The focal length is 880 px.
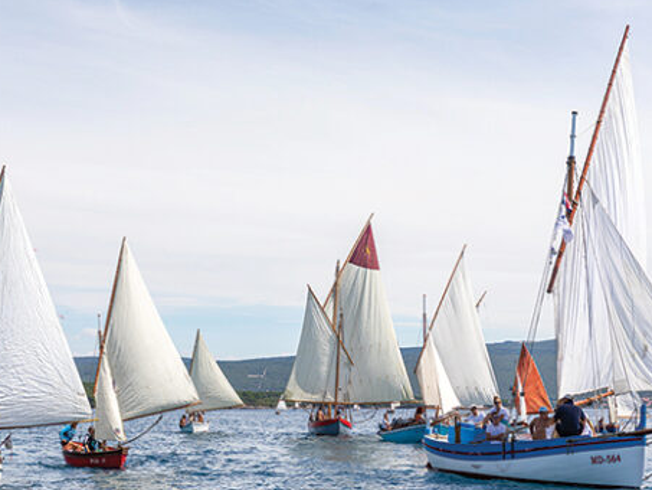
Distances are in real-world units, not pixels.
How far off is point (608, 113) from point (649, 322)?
1197 centimetres

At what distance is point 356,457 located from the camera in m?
62.7

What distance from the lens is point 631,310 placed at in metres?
37.4

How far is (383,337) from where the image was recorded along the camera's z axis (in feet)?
262

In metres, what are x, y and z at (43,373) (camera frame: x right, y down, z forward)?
(-14.07, 6.42, 43.00)

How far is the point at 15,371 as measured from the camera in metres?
42.2

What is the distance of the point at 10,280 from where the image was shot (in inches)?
1672

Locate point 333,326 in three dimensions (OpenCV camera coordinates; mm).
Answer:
(635, 7400, 79557)

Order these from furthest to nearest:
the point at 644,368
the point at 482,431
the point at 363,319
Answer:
the point at 363,319 → the point at 482,431 → the point at 644,368

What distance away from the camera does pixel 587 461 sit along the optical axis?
39.9 m

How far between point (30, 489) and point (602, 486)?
27079 millimetres

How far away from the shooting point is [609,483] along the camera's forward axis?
132ft

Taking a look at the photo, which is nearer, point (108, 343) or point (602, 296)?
point (602, 296)

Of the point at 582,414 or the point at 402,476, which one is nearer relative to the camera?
the point at 582,414

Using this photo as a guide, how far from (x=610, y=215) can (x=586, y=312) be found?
17.6ft

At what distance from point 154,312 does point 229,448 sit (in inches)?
1011

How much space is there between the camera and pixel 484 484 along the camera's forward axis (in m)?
44.3

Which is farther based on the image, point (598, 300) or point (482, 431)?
point (482, 431)

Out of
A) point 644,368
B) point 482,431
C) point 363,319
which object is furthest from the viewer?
point 363,319

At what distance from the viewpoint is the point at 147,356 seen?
175 feet

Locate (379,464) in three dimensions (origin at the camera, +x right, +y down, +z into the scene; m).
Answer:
(3.46, 14.32, 56.92)

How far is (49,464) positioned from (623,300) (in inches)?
1457

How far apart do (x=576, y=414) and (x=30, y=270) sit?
89.0ft
